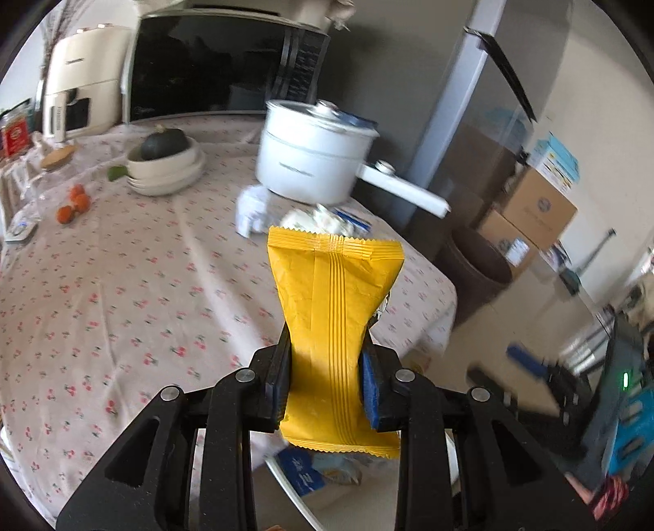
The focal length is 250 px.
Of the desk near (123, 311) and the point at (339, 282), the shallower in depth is the point at (339, 282).
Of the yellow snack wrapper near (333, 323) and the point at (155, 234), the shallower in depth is the yellow snack wrapper near (333, 323).
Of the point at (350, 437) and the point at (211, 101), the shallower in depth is the point at (350, 437).
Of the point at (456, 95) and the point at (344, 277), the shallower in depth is the point at (344, 277).
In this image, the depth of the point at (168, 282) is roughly 28.0 cm.
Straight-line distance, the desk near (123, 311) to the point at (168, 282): 7.5 cm.
